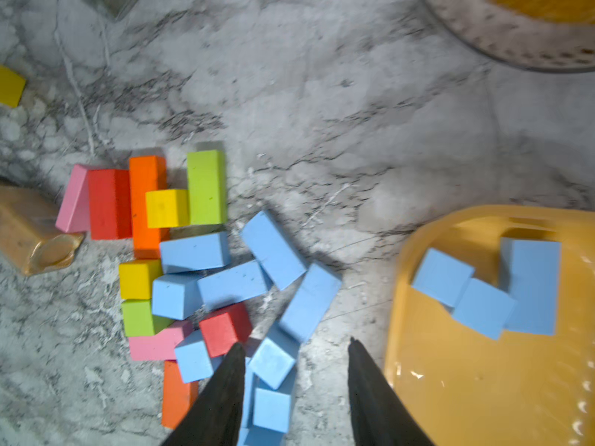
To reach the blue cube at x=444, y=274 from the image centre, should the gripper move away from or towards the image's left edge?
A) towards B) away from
B) away from
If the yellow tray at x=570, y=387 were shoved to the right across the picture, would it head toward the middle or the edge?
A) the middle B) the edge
B) the edge
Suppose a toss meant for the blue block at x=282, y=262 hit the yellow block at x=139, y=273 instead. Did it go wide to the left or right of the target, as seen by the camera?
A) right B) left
B) left
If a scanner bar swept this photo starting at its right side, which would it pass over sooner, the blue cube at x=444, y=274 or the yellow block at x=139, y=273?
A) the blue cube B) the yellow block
A) the blue cube
